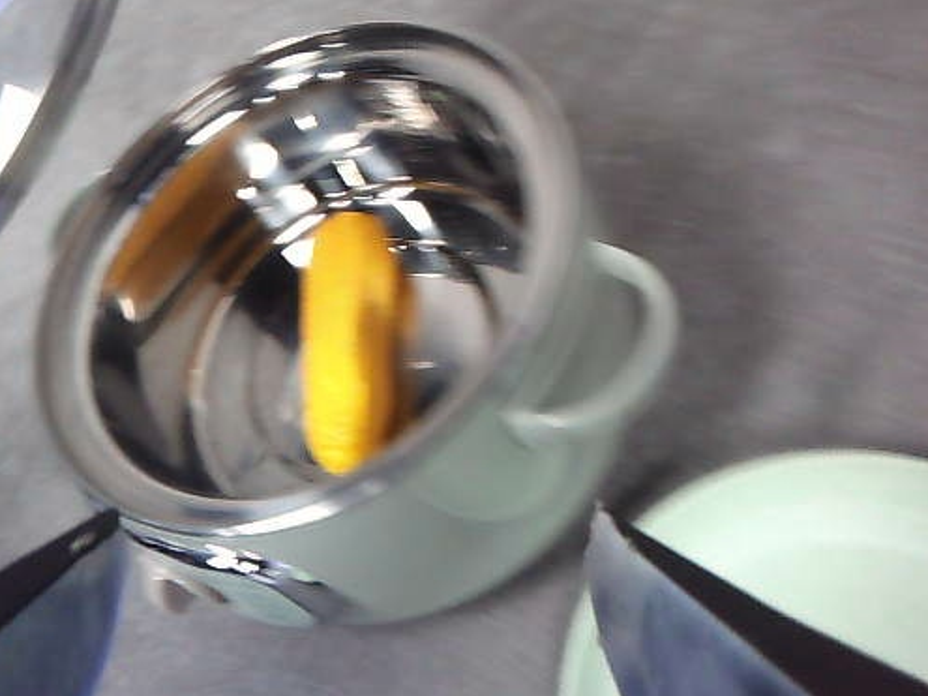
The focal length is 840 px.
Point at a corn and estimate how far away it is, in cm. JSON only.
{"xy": [353, 338], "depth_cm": 36.5}
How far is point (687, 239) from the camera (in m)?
0.417
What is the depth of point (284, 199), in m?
0.426
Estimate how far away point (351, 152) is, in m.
0.408
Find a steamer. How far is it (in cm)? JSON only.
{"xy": [362, 484], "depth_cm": 27.4}
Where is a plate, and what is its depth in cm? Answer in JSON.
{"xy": [840, 548], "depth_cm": 32.1}
